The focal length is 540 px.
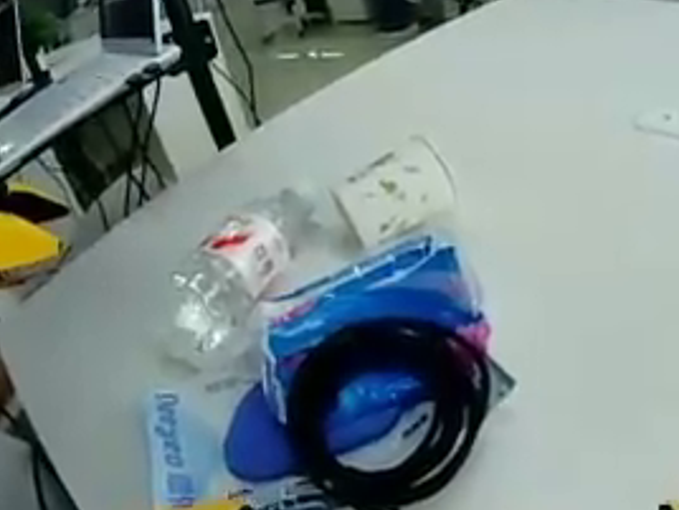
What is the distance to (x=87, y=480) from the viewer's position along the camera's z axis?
31.6 centimetres

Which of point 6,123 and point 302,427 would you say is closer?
point 302,427

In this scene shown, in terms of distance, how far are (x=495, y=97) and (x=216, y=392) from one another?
46.7cm

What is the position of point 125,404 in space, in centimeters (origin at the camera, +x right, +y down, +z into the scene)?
(-16.3, 10.7, 36.5)

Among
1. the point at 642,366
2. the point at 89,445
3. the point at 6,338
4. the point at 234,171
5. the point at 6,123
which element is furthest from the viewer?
the point at 6,123

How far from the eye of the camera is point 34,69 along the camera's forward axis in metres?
1.255

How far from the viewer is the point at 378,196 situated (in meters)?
0.393

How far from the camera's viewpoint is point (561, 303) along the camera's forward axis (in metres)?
0.325

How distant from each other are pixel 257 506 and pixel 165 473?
61mm

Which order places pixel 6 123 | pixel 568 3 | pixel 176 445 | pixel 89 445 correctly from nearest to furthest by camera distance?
pixel 176 445, pixel 89 445, pixel 6 123, pixel 568 3

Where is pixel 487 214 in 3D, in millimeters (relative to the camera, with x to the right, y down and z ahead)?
(119, -33, 420)

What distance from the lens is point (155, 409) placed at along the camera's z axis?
0.318 meters

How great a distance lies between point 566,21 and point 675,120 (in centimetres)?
43.2

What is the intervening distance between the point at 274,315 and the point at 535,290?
0.577 ft

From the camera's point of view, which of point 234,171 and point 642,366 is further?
point 234,171

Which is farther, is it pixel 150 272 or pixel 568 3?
pixel 568 3

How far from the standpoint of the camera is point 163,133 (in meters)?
1.921

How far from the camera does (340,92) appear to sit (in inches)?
28.98

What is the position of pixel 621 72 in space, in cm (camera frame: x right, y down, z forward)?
(35.2, -24.1, 58.7)

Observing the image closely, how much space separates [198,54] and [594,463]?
0.698m

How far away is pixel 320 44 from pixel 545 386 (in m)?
4.066

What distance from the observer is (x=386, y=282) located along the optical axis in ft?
1.061

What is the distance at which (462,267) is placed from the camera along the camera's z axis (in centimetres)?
30.2
